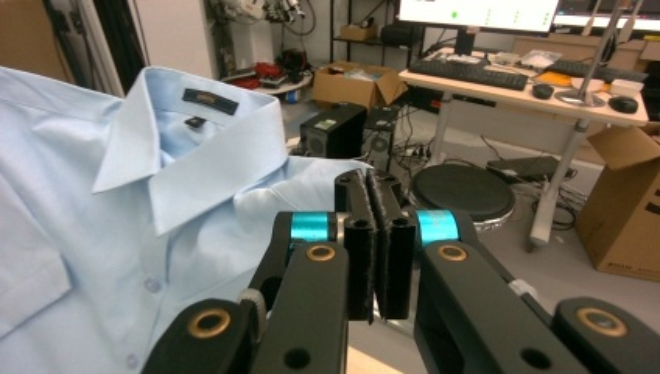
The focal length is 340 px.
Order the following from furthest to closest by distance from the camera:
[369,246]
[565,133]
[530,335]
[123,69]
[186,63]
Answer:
1. [186,63]
2. [565,133]
3. [123,69]
4. [369,246]
5. [530,335]

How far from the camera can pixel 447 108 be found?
1707 millimetres

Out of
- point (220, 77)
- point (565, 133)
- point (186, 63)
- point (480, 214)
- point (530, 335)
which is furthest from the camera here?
point (220, 77)

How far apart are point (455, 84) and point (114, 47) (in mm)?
1231

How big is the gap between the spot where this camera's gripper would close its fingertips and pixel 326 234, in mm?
27

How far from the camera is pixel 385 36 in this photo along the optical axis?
273.1cm

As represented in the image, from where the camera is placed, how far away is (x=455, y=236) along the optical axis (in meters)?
0.084

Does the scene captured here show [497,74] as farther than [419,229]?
Yes

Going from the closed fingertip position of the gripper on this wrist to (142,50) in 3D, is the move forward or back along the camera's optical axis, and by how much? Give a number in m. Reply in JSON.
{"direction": "forward", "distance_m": 1.091}

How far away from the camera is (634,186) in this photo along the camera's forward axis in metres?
1.186

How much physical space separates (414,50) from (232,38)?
1514 mm

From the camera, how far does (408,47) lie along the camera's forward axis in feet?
8.754

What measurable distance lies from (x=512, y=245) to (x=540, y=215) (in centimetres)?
20.3

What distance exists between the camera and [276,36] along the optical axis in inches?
125.42

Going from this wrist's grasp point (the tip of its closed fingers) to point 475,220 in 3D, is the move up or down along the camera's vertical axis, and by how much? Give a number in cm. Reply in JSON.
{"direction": "down", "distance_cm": 9.1}

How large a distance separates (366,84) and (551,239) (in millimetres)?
1519

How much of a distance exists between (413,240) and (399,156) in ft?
6.645

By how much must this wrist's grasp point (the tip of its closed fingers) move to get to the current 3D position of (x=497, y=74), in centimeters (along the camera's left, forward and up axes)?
(-63.7, 119.0, 43.9)

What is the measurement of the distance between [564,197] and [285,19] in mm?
2269

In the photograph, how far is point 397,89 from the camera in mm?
2632

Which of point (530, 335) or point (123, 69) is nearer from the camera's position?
point (530, 335)

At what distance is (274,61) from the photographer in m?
3.094

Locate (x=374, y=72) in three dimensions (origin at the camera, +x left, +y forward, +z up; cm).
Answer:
(-34.2, 263.0, 88.2)

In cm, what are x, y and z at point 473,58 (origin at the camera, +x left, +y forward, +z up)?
(-63.6, 149.3, 56.5)

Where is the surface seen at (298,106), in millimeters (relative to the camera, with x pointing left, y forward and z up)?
(271, 2836, 662)

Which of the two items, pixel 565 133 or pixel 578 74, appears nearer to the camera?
pixel 578 74

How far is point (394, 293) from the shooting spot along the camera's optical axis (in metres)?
0.083
